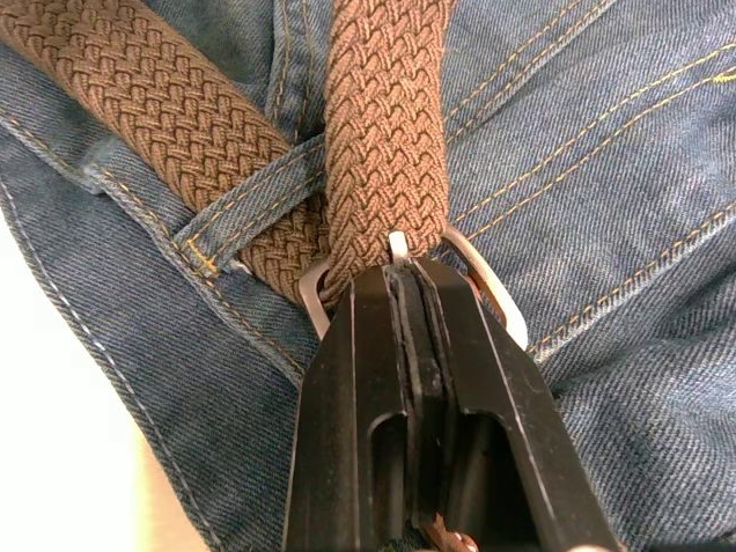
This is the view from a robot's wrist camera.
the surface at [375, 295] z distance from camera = 76 mm.
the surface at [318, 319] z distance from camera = 95 mm.
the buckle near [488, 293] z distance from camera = 97 mm.
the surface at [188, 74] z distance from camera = 115 mm.
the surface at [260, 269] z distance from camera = 108 mm.
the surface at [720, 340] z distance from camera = 96 mm.
